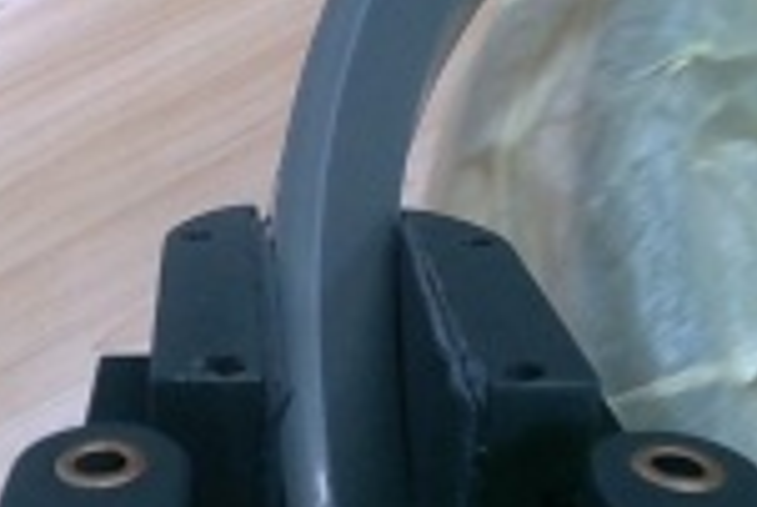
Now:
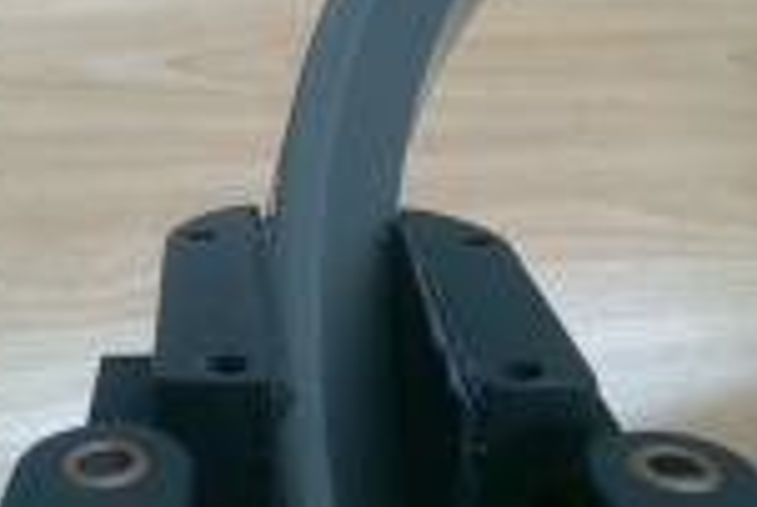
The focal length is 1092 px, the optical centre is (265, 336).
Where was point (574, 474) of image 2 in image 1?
on the gripper
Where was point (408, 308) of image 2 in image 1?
on the gripper
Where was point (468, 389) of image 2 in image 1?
on the gripper
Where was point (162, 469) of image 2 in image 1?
on the gripper
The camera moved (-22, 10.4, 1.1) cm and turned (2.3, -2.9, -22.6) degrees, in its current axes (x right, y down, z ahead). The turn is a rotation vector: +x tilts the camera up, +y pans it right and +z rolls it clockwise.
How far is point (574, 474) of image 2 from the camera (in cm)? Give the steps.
Same point in image 1: it moves with the camera, so can't triangulate
Depth by eye ≈ 7.9 cm
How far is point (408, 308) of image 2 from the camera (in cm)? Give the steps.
Same point in image 1: it moves with the camera, so can't triangulate
Depth by eye ≈ 9.7 cm
